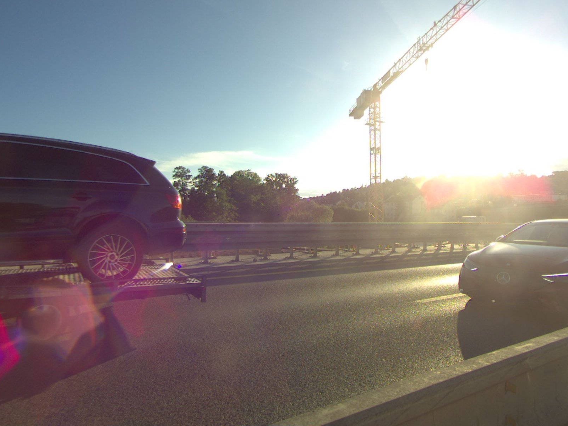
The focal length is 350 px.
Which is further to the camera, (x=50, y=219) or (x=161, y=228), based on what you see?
(x=161, y=228)

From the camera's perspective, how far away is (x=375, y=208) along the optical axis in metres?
70.7

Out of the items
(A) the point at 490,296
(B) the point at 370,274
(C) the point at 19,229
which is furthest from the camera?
(B) the point at 370,274

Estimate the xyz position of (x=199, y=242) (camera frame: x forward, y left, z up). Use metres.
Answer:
(4.93, 1.21, -0.41)

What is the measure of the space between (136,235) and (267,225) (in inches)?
258

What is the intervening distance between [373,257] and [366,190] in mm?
59967

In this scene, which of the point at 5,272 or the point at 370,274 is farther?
the point at 370,274

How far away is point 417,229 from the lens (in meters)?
14.8

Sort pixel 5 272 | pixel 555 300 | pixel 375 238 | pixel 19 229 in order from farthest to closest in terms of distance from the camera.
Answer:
pixel 375 238, pixel 555 300, pixel 5 272, pixel 19 229

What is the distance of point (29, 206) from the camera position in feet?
12.4

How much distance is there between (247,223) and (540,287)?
4.94m

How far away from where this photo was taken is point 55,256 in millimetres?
3930

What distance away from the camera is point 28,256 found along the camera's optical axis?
12.3ft

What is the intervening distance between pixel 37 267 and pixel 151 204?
6.91 ft

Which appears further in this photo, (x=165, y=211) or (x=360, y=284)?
(x=360, y=284)

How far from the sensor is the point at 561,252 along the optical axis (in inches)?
235

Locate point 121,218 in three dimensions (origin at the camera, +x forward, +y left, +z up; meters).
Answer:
(4.30, 2.04, -0.06)

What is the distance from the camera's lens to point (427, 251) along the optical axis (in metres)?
14.4

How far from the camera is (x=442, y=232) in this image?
15880mm

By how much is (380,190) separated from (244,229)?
67.3 metres

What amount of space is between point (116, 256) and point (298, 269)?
5472mm

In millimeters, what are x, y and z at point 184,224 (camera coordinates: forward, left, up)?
(4875, 1411, -163)

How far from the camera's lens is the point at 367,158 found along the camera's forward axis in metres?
70.3
